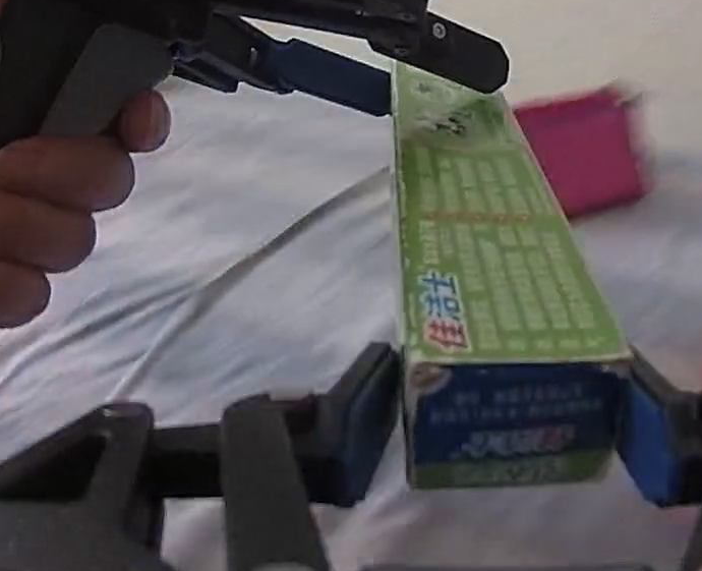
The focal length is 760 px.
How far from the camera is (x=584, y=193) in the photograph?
0.448 m

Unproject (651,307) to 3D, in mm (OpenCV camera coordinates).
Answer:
(132, 12, 316)

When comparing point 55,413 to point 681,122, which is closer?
point 55,413

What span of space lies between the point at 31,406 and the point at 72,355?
0.124ft

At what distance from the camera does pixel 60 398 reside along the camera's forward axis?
0.959ft

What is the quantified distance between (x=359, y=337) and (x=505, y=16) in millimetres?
410

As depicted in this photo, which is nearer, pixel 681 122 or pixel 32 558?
pixel 32 558

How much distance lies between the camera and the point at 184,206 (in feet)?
1.541

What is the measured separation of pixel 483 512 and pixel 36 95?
0.574ft

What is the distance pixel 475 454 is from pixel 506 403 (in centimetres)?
1.1

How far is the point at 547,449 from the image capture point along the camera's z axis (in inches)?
4.59

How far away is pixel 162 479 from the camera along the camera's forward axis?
91mm

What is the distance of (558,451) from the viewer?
0.117 m

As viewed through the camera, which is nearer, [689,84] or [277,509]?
[277,509]

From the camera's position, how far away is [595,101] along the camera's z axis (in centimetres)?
44.7

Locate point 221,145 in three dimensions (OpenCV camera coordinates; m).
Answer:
(-0.104, -0.108, 0.587)

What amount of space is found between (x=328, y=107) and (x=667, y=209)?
356 millimetres

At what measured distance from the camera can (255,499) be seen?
7.6 centimetres

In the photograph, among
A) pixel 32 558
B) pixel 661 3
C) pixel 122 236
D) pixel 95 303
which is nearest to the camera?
pixel 32 558

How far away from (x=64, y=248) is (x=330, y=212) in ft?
0.864

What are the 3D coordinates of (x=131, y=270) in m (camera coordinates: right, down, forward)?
(-0.116, -0.006, 0.389)

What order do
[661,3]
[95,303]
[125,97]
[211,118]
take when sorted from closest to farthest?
[125,97] < [95,303] < [661,3] < [211,118]

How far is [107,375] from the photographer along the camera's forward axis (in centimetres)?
30.5
